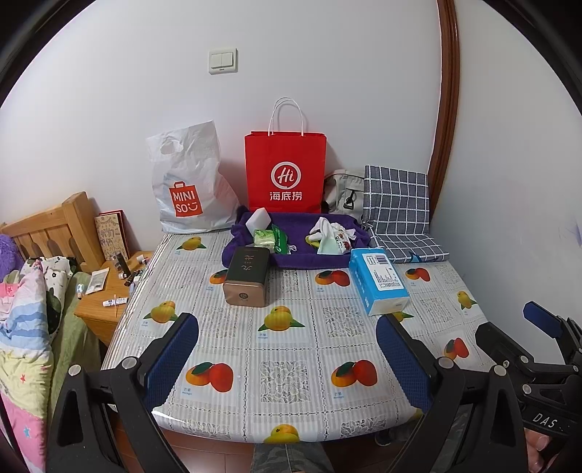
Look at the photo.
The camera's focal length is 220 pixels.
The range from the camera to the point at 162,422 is 23.8 cm.
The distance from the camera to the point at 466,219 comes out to 60.4 cm.
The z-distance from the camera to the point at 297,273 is 52.7 cm.
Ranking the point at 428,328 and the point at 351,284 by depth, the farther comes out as the point at 351,284.
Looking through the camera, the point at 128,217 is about 75.7 cm away.
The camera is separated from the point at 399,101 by 57.9 cm.
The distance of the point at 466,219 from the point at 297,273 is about 64.3 cm.
